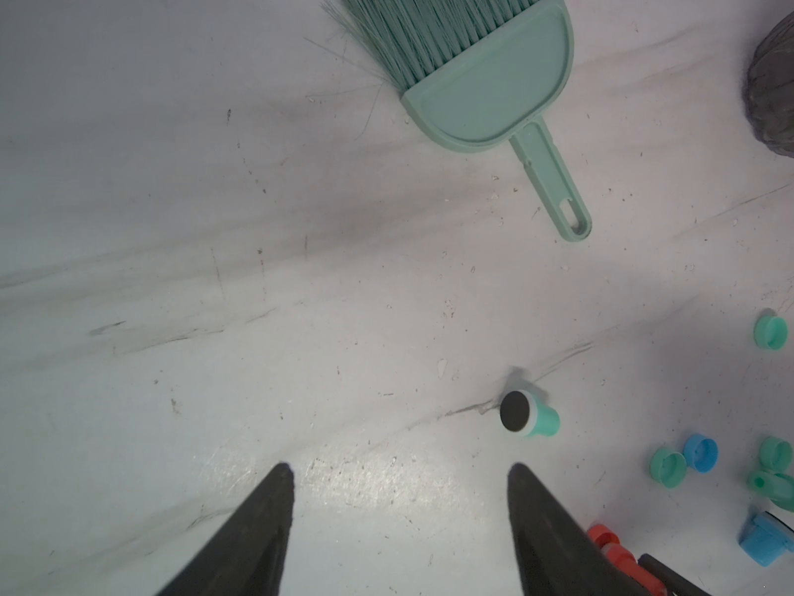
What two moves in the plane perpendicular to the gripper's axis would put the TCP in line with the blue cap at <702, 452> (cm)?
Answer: 23.8 centimetres to the right and 13.9 centimetres down
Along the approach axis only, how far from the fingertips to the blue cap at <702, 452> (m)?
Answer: 0.122 metres
